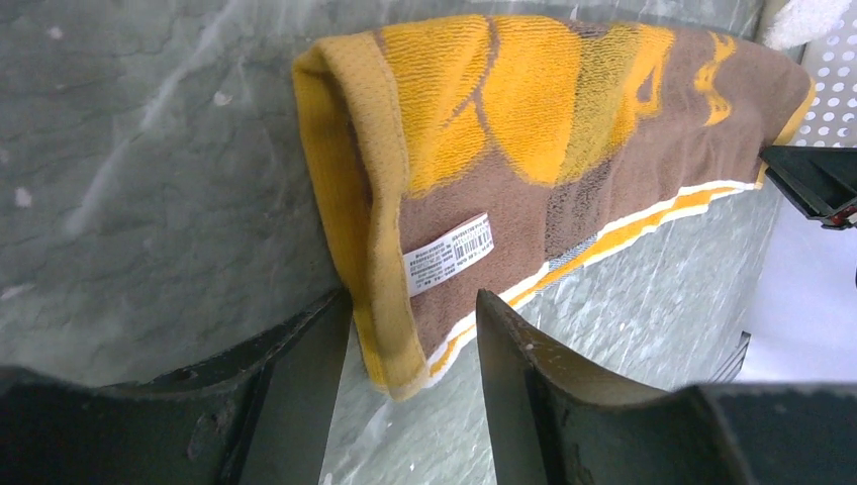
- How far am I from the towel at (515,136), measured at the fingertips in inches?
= 3.0
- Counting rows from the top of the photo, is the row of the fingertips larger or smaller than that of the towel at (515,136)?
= larger
